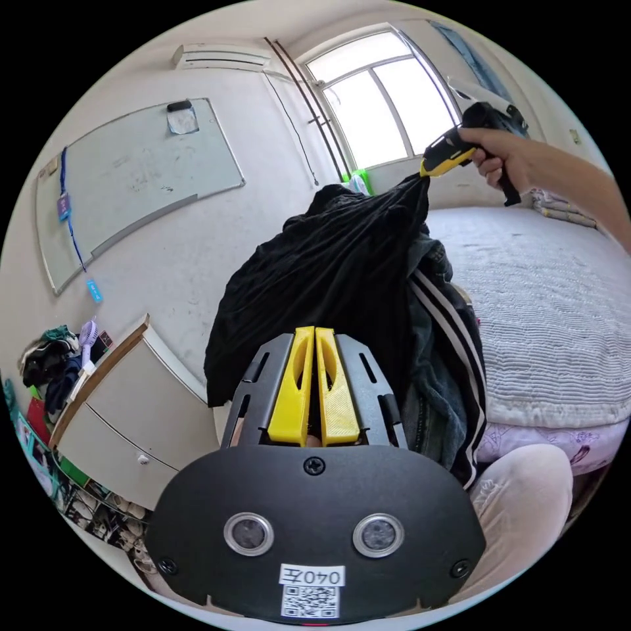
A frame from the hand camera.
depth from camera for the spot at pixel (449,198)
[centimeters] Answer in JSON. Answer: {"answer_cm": 151.6}
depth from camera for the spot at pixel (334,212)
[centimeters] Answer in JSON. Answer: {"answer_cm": 29.5}
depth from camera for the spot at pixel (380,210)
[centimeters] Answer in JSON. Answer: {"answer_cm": 23.1}
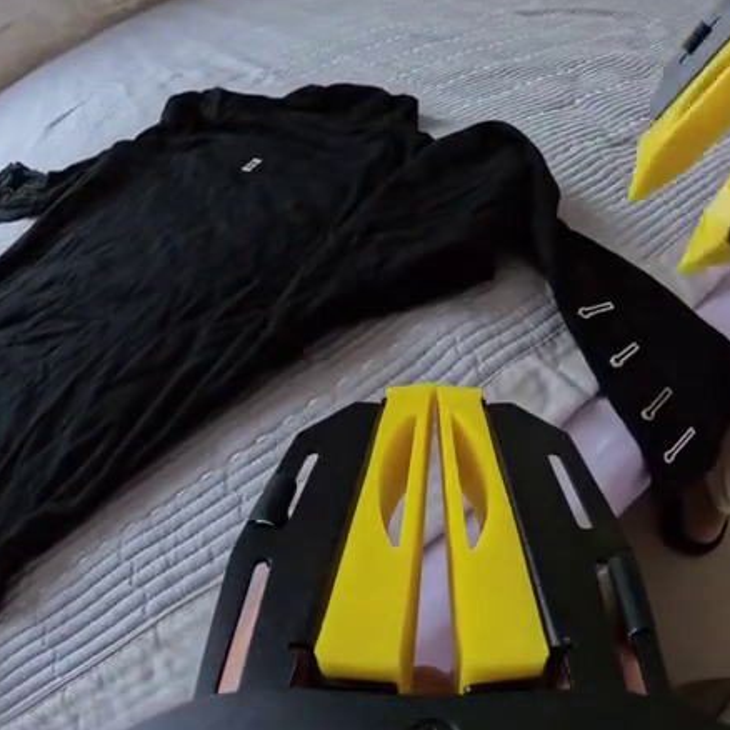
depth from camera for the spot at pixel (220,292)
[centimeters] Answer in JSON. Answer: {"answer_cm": 32.1}
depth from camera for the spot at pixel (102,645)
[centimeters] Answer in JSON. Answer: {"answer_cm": 20.9}
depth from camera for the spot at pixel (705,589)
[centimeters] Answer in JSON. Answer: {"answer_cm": 54.3}
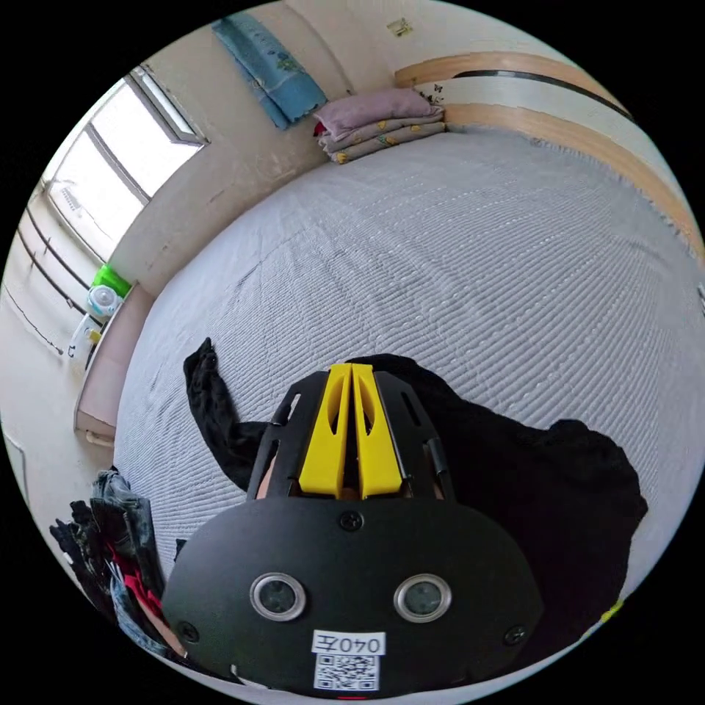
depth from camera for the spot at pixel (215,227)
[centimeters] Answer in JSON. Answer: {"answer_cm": 109.7}
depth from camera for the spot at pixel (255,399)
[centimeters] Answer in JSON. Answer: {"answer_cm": 26.8}
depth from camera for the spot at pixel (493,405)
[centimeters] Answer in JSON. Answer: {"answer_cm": 16.2}
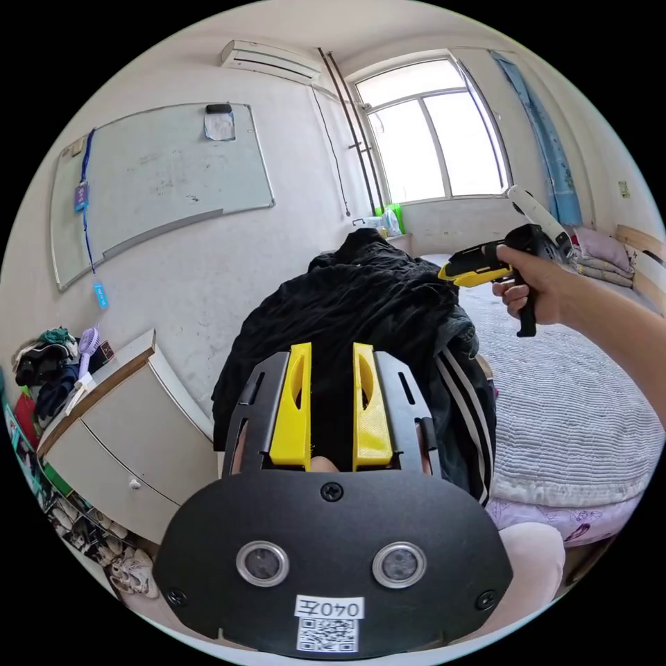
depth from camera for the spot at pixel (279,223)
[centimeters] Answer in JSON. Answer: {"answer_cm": 101.4}
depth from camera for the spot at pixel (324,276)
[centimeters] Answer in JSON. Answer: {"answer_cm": 37.7}
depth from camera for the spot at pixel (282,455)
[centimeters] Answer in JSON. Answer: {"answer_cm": 6.1}
